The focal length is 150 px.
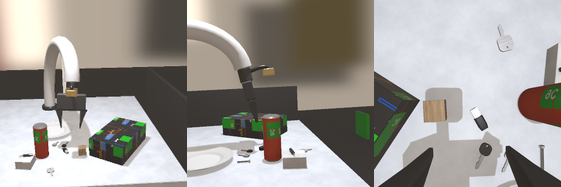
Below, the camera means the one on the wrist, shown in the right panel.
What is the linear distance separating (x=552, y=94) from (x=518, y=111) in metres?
0.10

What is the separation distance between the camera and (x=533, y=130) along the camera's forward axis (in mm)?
253

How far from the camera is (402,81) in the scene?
244 mm

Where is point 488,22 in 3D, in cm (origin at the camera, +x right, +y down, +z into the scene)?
(3.5, -12.0, 25.8)

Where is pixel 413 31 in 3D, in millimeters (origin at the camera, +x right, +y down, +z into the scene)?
(-88, -101, 249)

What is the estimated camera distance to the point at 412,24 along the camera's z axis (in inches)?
9.84

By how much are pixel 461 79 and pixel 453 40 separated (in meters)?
0.07

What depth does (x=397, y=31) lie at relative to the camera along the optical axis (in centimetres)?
24.8

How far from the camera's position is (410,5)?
0.824 feet

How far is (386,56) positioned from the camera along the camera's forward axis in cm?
24.5

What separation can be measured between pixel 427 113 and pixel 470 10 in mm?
184

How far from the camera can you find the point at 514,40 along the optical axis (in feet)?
0.85

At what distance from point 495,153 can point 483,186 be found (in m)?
0.06

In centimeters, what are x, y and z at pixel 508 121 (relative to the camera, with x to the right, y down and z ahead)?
(6.8, 4.6, 25.2)

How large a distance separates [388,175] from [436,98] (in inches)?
5.46

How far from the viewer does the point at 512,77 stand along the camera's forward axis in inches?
10.07

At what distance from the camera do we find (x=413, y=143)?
0.789ft
